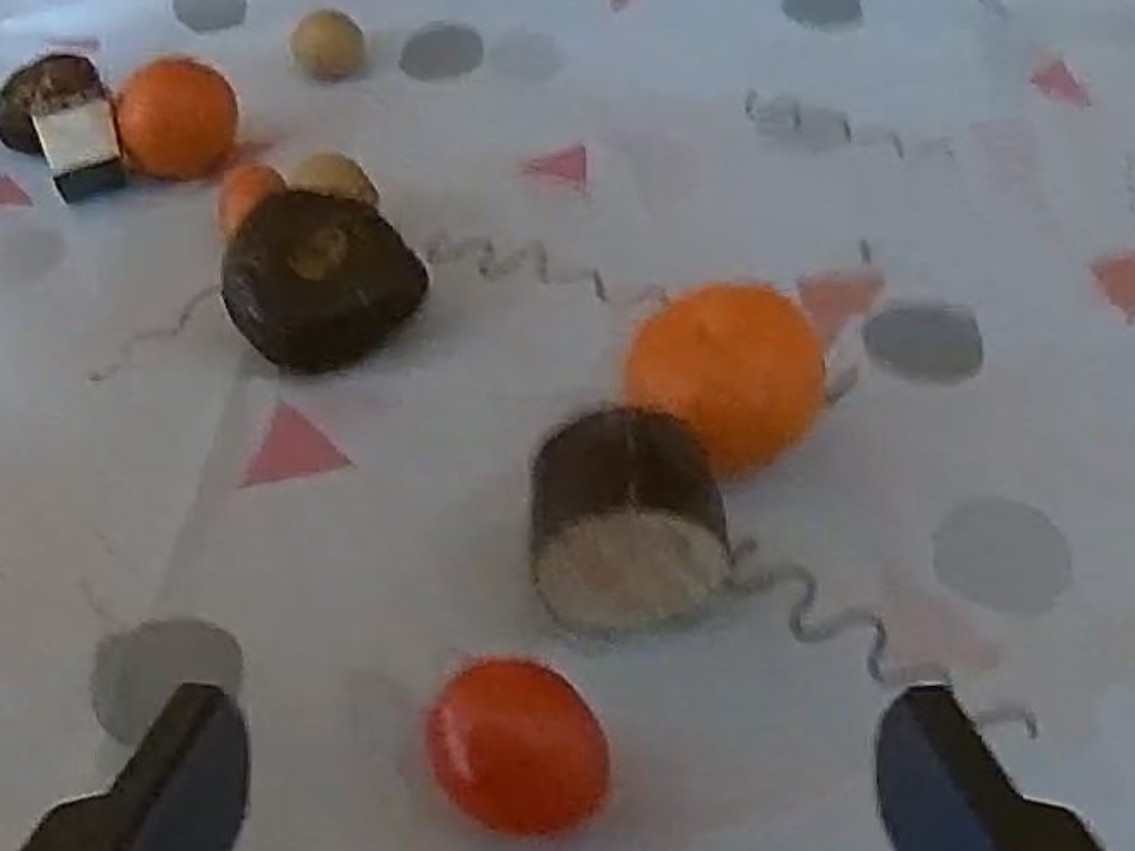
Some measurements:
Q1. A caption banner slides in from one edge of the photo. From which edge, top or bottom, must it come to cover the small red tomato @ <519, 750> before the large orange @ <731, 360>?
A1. bottom

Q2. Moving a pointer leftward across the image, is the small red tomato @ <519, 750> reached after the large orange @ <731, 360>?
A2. yes

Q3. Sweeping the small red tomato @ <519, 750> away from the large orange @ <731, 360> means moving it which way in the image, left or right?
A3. left

